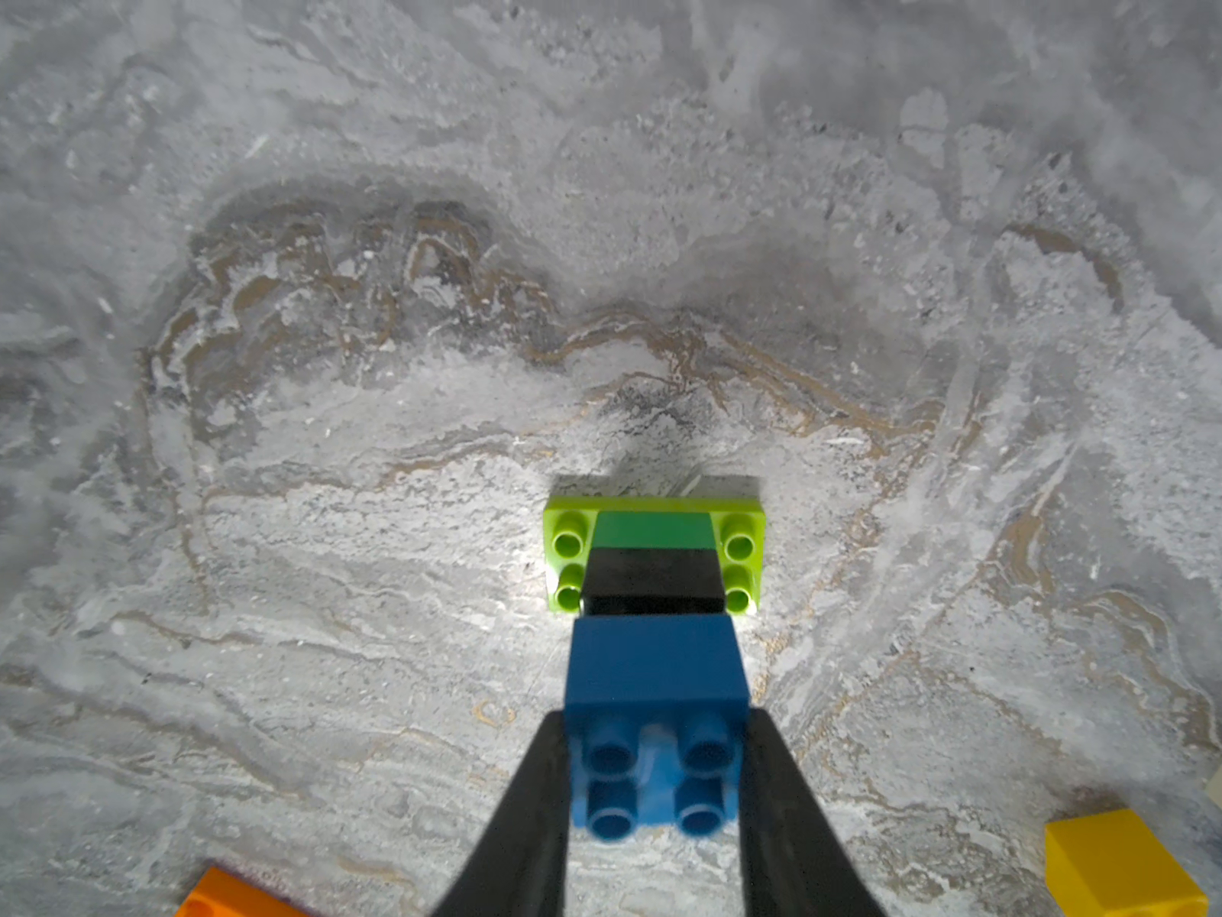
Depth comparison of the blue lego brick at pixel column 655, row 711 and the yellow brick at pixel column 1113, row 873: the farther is the yellow brick.
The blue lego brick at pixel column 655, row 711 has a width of 0.030 metres.
